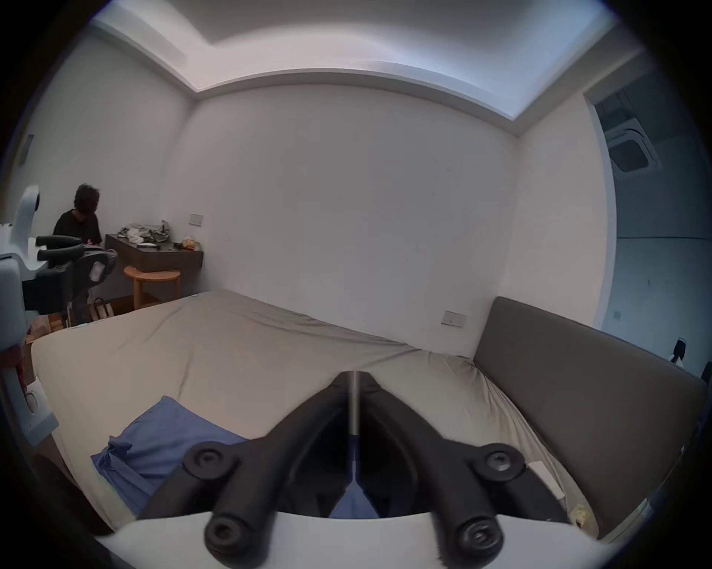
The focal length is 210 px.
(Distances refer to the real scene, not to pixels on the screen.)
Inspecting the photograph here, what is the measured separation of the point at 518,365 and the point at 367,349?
86.2 centimetres

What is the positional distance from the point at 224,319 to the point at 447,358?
1.411 m

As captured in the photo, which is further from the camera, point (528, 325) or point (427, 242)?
point (427, 242)

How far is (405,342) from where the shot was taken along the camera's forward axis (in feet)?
4.603

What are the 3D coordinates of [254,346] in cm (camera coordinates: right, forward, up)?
(-46.1, 86.2, -28.2)

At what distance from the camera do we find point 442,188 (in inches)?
49.57

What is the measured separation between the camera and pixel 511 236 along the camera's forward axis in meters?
1.246

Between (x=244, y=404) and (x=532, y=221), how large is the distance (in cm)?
175.7

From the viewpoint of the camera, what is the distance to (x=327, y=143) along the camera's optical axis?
1.279m

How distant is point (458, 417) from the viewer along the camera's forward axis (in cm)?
68.3

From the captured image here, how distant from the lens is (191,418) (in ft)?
1.227

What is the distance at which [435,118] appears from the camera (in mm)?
1186

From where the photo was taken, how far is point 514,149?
1.147 metres

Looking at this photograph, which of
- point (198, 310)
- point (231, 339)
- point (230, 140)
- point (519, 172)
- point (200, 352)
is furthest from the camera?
point (230, 140)

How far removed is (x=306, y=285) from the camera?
141.3 cm

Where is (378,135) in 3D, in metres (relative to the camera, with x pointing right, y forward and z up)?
(0.159, 1.245, 1.057)

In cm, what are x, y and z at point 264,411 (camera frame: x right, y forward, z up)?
(-27.5, 52.1, -38.1)

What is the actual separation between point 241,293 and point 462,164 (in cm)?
190.5

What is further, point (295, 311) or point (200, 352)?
point (295, 311)

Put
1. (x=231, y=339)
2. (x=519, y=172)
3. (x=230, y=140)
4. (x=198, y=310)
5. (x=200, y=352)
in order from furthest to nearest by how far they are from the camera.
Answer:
(x=230, y=140) > (x=519, y=172) > (x=198, y=310) > (x=231, y=339) > (x=200, y=352)

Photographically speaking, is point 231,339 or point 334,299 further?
point 334,299

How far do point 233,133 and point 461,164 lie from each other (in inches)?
73.47

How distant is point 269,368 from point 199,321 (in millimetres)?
505
